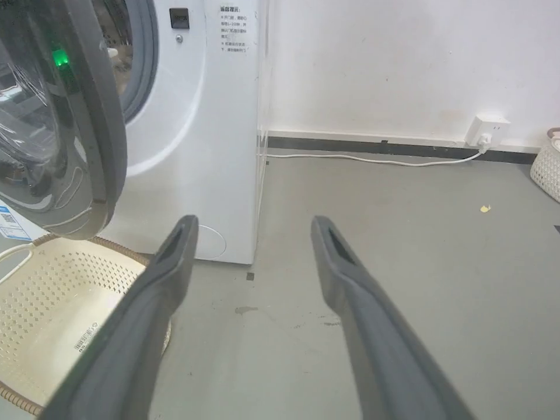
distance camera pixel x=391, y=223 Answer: 78.3 cm
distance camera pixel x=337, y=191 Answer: 86.9 cm
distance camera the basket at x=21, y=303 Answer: 45.0 cm
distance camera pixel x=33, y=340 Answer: 46.6 cm
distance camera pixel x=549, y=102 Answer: 90.3 cm
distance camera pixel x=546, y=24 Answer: 76.3 cm
